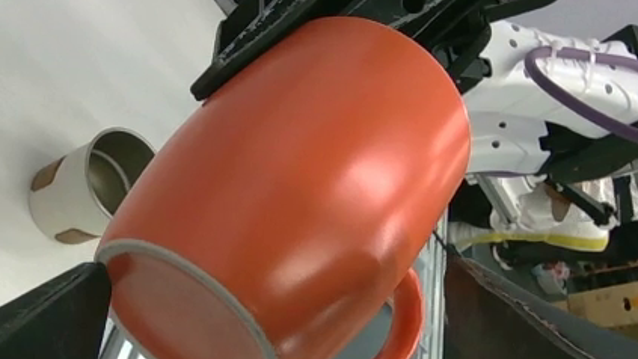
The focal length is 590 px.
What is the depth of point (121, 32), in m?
0.595
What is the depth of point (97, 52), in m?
0.561
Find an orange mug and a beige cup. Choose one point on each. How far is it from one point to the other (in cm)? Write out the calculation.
Orange mug: at (284, 213), depth: about 13.3 cm
Beige cup: at (76, 193), depth: about 41.8 cm
Difference in the image plane: about 14.1 cm
Depth difference = 41.8 - 13.3 = 28.5 cm
Straight-line distance = sqrt(difference in the image plane^2 + depth difference^2) = sqrt(14.1^2 + 28.5^2) = 31.8 cm
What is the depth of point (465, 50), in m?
0.327
